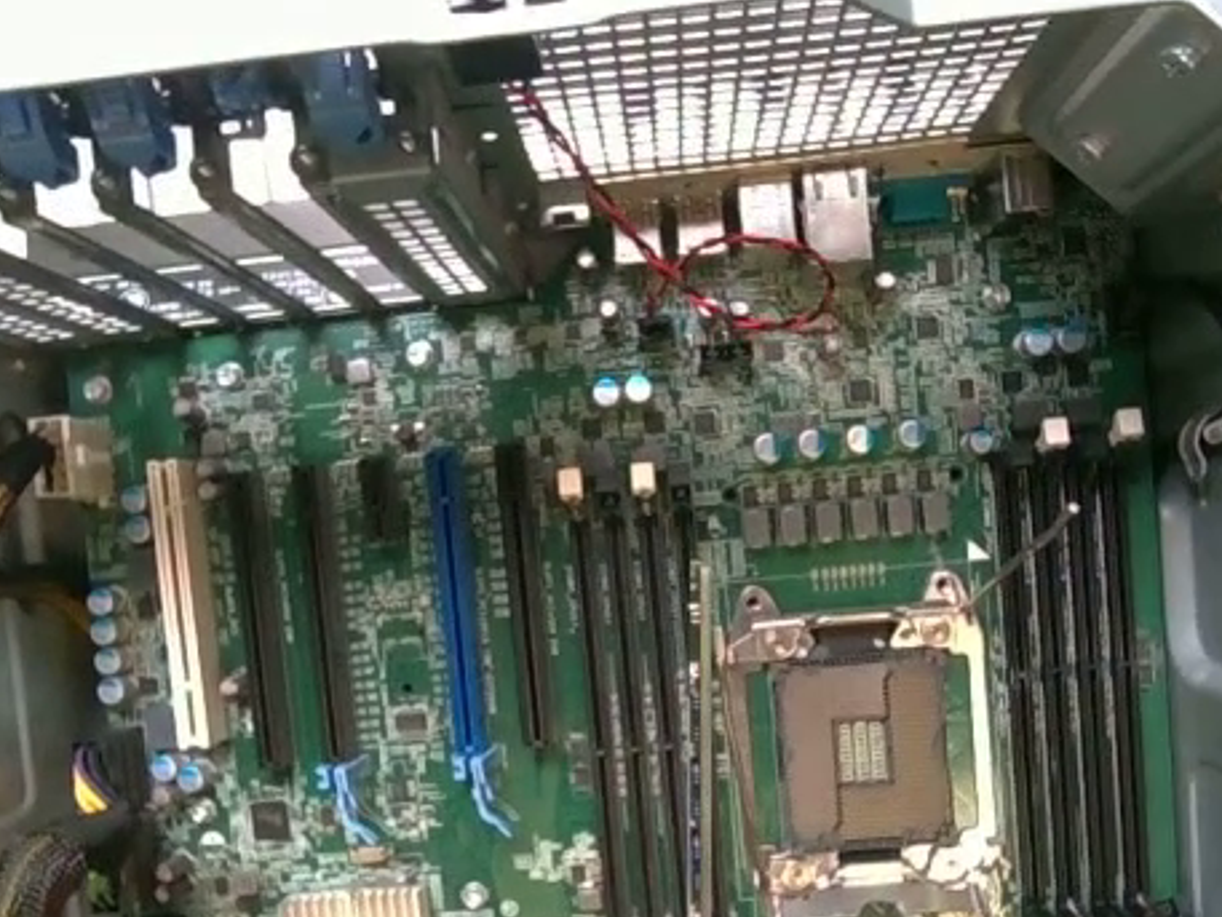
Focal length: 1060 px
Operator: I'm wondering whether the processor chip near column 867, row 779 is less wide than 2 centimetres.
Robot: No.
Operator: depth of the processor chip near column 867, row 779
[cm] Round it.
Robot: 31 centimetres.
